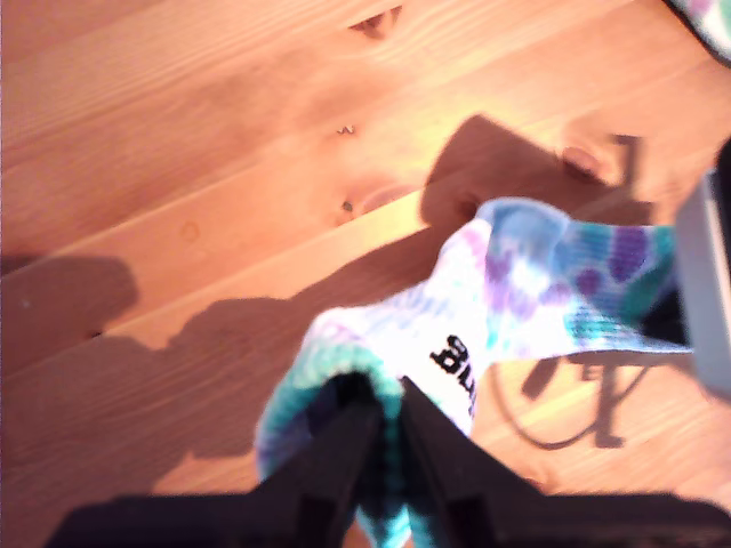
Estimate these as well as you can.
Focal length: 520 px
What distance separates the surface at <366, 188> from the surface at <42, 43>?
17.6 centimeters
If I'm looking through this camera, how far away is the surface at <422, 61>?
27.9 centimeters
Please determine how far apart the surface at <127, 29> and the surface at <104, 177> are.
7.6 centimeters
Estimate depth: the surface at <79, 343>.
26.6 centimeters
